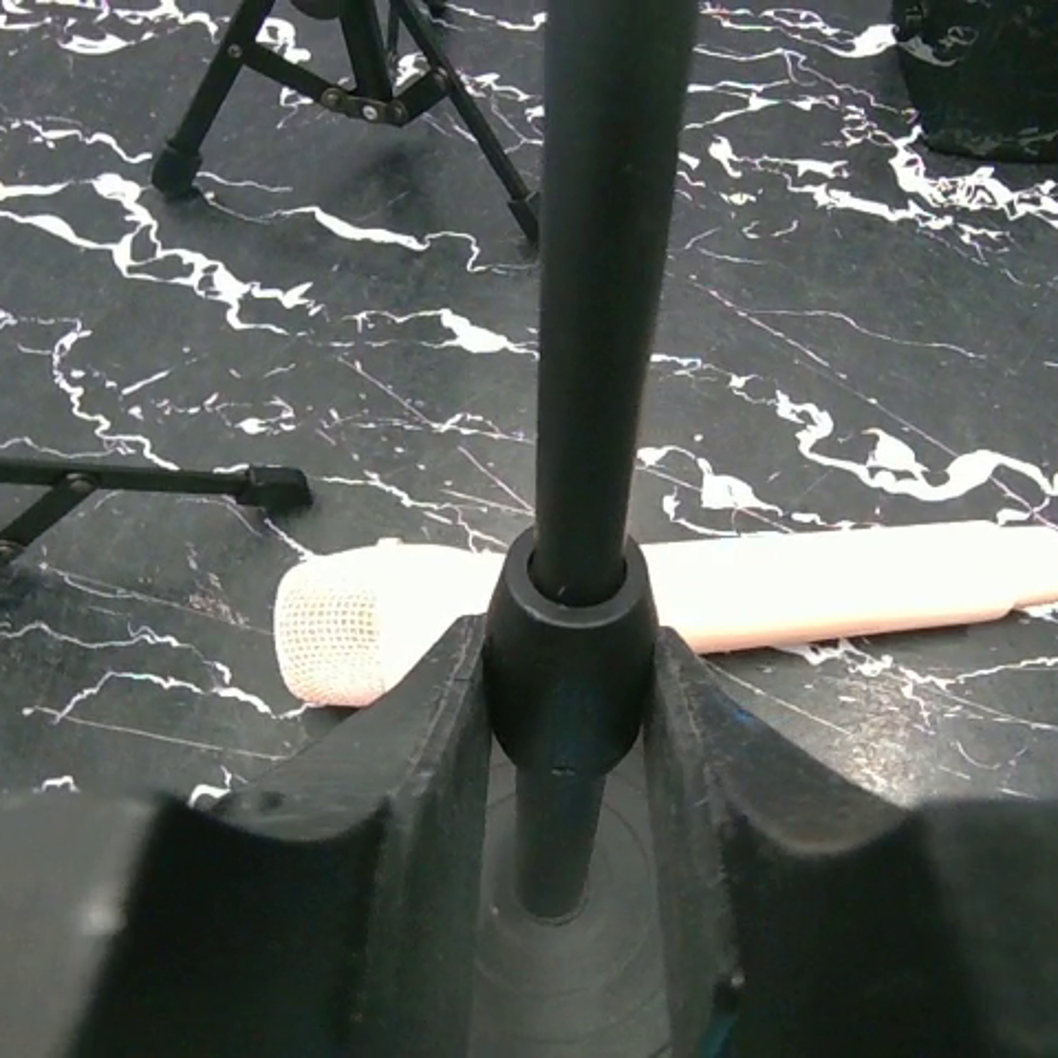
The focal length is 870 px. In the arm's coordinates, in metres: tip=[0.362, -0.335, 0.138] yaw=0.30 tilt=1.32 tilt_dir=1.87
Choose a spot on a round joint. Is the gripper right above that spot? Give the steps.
Round joint: pixel (565, 666)
Spot straight below the gripper: (570, 641)
Offset right in the image ≈ -0.001 m
Offset up in the image ≈ -0.014 m
Image right, in the arm's axes = (cos(yaw), sin(yaw)) = (cos(0.30), sin(0.30)) = (0.955, 0.296)
Image up, in the arm's axes = (-sin(yaw), cos(yaw)) = (-0.296, 0.955)
Move = offset right × image right + offset up × image up = -0.001 × (0.955, 0.296) + (-0.014) × (-0.296, 0.955) = (0.003, -0.014) m
New position = tip + move = (0.362, -0.335) + (0.003, -0.014) = (0.365, -0.349) m
Length of the move = √(0.003² + (-0.014)²) = 0.014 m
Lined up (within 0.02 m)? 0.014 < 0.02, so yes
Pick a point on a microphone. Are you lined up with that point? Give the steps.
Microphone: pixel (360, 616)
Spot straight below the gripper: (570, 641)
Offset right in the image ≈ -0.056 m
Offset up in the image ≈ 0.032 m
Image right, in the arm's axes = (cos(yaw), sin(yaw)) = (cos(0.30), sin(0.30)) = (0.955, 0.296)
Image up, in the arm's axes = (-sin(yaw), cos(yaw)) = (-0.296, 0.955)
Move = offset right × image right + offset up × image up = -0.056 × (0.955, 0.296) + 0.032 × (-0.296, 0.955) = (-0.063, 0.014) m
New position = tip + move = (0.362, -0.335) + (-0.063, 0.014) = (0.299, -0.321) m
Length of the move = √((-0.063)² + 0.014²) = 0.065 m
Lined up (within 0.02 m)? 0.065 ≥ 0.02, so no
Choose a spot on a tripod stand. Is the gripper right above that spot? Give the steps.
Tripod stand: pixel (373, 100)
Spot straight below the gripper: (570, 641)
Offset right in the image ≈ -0.079 m
Offset up in the image ≈ 0.245 m
Image right, in the arm's axes = (cos(yaw), sin(yaw)) = (cos(0.30), sin(0.30)) = (0.955, 0.296)
Image up, in the arm's axes = (-sin(yaw), cos(yaw)) = (-0.296, 0.955)
Move = offset right × image right + offset up × image up = -0.079 × (0.955, 0.296) + 0.245 × (-0.296, 0.955) = (-0.148, 0.211) m
New position = tip + move = (0.362, -0.335) + (-0.148, 0.211) = (0.214, -0.124) m
Length of the move = √((-0.148)² + 0.211²) = 0.258 m
Lined up (within 0.02 m)? 0.258 ≥ 0.02, so no
